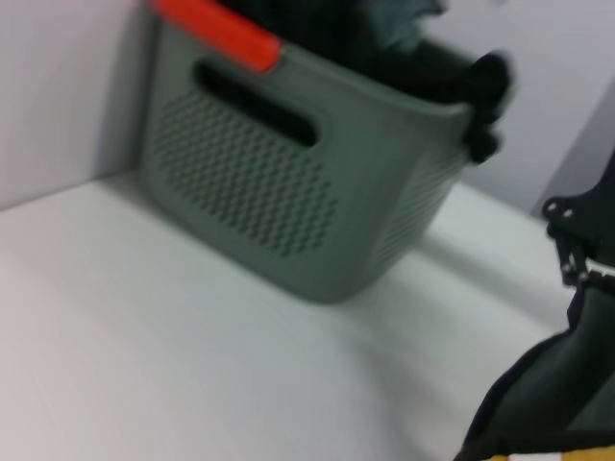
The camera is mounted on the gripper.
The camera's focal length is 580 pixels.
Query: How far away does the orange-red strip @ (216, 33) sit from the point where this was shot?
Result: 41 centimeters
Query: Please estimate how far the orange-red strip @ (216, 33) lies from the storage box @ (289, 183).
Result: 12 centimeters
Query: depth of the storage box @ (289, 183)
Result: 44 centimeters
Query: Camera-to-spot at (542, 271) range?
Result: 71 centimeters
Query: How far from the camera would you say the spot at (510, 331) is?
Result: 56 centimeters
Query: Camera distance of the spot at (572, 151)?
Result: 88 centimeters
